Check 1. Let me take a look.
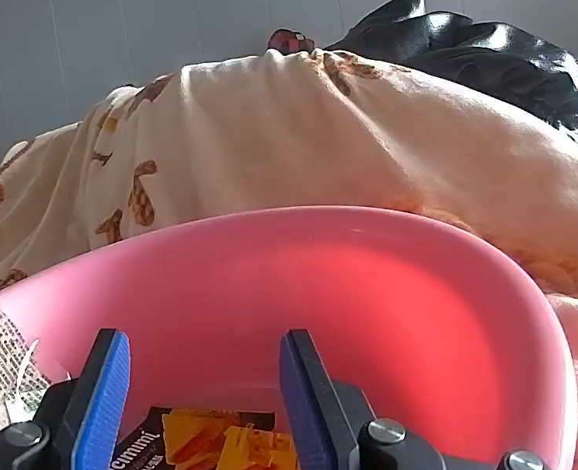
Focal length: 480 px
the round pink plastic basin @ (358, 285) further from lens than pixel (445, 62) No.
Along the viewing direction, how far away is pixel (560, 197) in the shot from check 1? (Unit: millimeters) Its depth is about 299 mm.
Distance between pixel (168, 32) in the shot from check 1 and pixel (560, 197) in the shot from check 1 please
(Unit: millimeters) 2492 mm or so.
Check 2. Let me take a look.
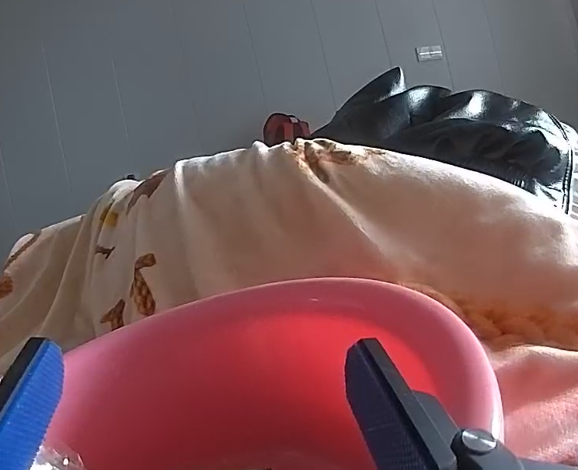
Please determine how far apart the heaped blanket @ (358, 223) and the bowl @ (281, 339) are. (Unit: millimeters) Around 140 mm.
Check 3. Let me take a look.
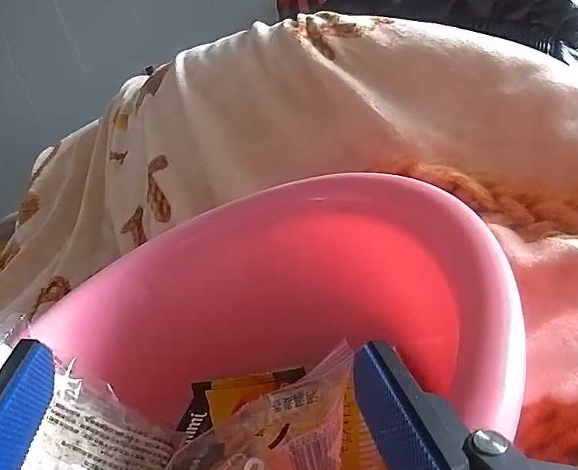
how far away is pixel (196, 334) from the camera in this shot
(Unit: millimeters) It's about 304 mm away.
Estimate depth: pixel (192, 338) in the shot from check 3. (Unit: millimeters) About 304 mm.
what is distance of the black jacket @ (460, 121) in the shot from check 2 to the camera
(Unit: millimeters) Somewhere near 547 mm.
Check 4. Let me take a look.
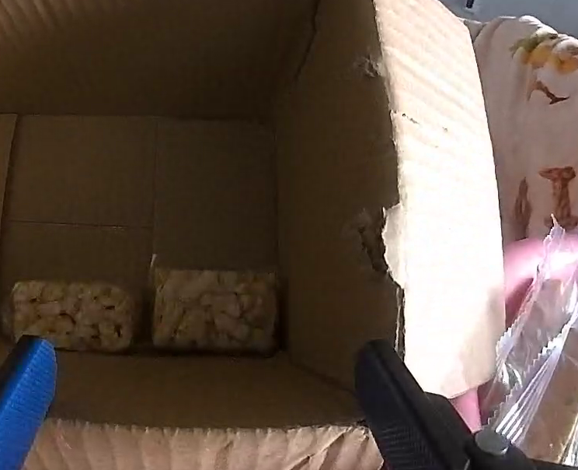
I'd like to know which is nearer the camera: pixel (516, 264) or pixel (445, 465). It looks like pixel (445, 465) is nearer.
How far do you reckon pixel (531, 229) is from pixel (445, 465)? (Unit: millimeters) About 387 mm, straight-line.
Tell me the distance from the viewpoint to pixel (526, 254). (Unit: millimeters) It's 213 mm away.
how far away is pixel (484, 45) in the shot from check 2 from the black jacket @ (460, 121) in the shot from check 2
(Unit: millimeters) About 2683 mm.
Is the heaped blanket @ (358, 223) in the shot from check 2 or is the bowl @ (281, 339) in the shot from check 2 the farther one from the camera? Looks like the heaped blanket.
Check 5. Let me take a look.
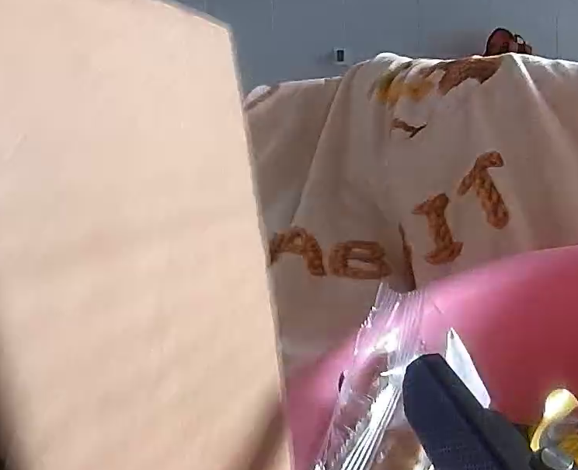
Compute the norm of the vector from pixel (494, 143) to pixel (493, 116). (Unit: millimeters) Best guess: 34 mm.
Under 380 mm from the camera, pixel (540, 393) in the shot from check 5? Yes.
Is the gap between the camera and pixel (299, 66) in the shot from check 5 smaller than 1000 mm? No.
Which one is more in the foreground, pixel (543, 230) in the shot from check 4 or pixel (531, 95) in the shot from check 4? Pixel (543, 230) in the shot from check 4 sits closer.
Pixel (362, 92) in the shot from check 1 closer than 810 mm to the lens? Yes.
